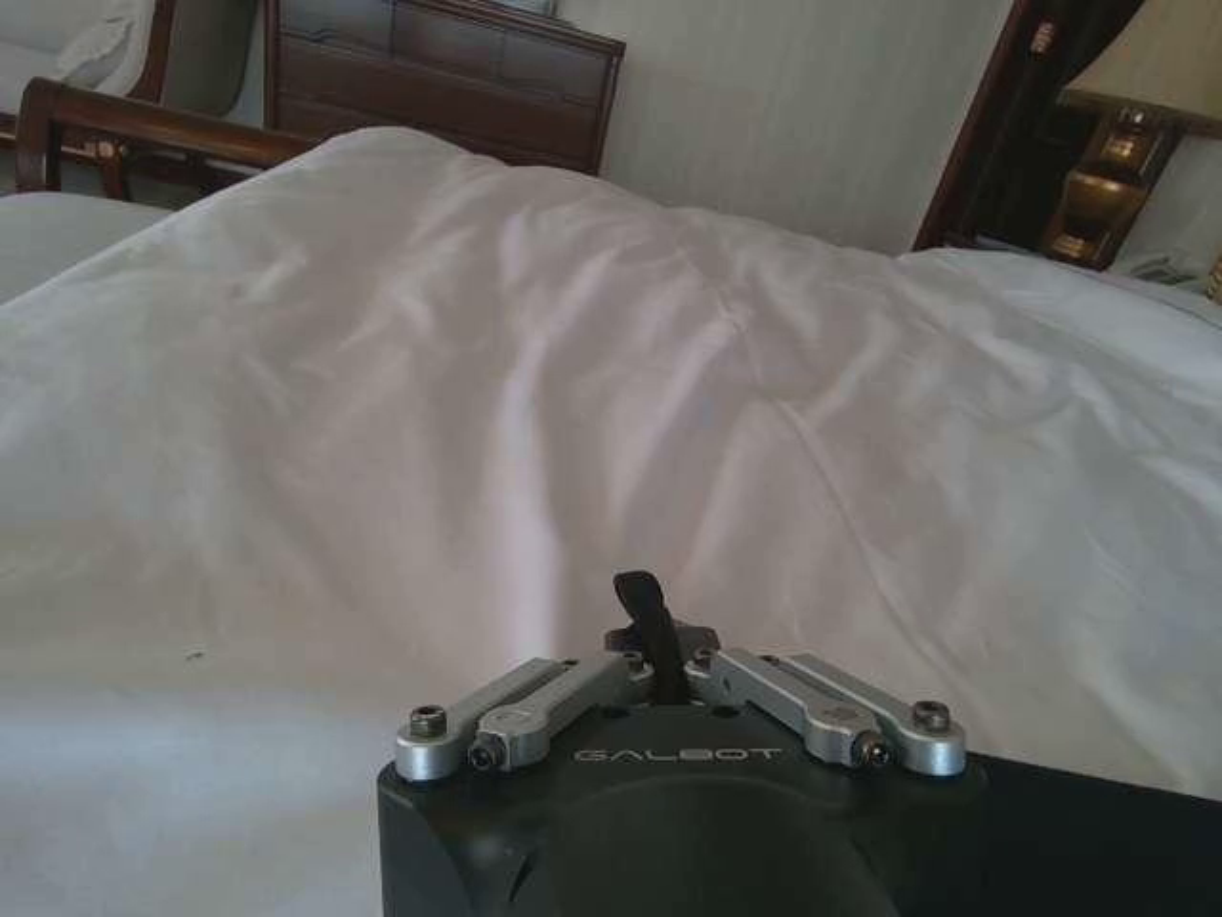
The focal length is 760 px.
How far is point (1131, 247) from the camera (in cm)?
231.6
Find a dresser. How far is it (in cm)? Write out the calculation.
Pixel: (510, 85)
Edge pixels: (267, 53), (614, 96)
Span in the image = √((614 - 267)² + (96 - 53)²) = 350 px
Physical span ≈ 115.0 cm
Distance = focal length × physical span / span in the image = 760 × 115.0 / 350 = 249.7 cm
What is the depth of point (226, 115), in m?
2.760
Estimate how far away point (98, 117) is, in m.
1.209
